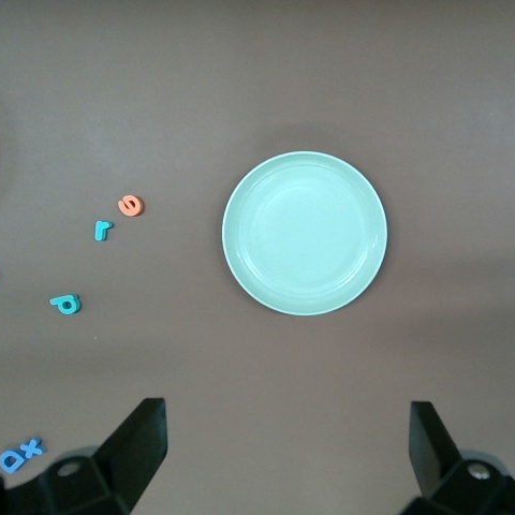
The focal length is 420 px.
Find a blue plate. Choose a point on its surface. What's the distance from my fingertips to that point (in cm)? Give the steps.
Where the fingertips would meet: pixel (291, 410), depth ≈ 16.4 cm
Blue plate: pixel (306, 231), depth ≈ 52.1 cm
Forward = object depth - fingertip depth = 52.1 - 16.4 = 35.7 cm
Right of the fingertips ≈ -0.5 cm
Down from the fingertips ≈ -9.5 cm
Distance = √(forward² + right² + down²) = √(35.7² + (-0.5)² + (-9.5)²) = 36.9 cm
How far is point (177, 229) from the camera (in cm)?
52.4
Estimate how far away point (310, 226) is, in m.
0.52
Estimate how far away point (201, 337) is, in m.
0.55
